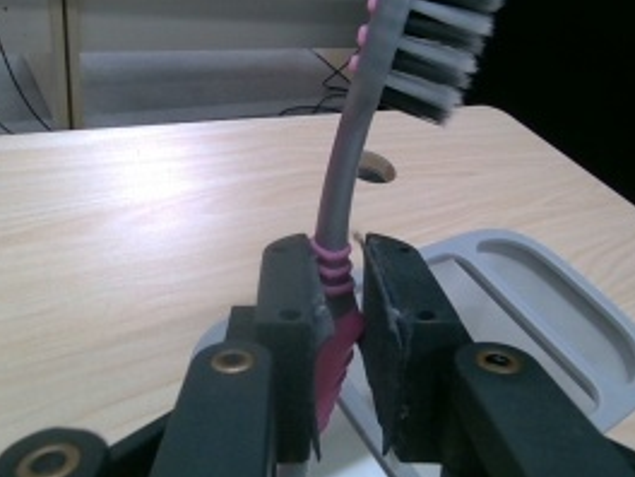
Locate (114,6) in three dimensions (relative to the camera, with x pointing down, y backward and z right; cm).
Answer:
(-59.3, -130.6, -52.0)

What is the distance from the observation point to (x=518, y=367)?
0.07 m

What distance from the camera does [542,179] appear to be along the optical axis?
50.8 cm

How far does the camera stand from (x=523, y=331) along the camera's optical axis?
18.1 cm

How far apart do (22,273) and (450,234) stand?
29.1cm

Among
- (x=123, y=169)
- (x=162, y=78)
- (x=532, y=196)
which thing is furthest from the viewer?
(x=162, y=78)

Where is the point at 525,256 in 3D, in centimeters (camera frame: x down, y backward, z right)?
(0.7, -20.6, 8.0)

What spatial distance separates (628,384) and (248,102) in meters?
1.78

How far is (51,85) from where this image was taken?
1.35 m

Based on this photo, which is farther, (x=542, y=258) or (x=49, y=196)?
(x=49, y=196)

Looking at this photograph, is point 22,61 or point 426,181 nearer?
point 426,181

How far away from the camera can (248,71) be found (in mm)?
1951

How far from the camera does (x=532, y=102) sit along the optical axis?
1.07 meters

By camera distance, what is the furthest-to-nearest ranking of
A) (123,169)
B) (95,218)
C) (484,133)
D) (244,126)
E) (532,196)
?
(484,133) → (532,196) → (244,126) → (123,169) → (95,218)

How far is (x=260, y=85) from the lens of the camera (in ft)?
6.36

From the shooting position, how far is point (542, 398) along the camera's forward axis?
0.06 meters

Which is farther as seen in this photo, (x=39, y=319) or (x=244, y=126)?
(x=244, y=126)

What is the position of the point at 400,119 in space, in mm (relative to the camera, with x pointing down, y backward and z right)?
(-119, -531, 82)

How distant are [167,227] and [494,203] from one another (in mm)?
276

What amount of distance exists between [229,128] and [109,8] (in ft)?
3.60

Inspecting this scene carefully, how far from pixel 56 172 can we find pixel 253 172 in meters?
0.14

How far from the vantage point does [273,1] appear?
1540mm

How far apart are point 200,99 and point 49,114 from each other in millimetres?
495
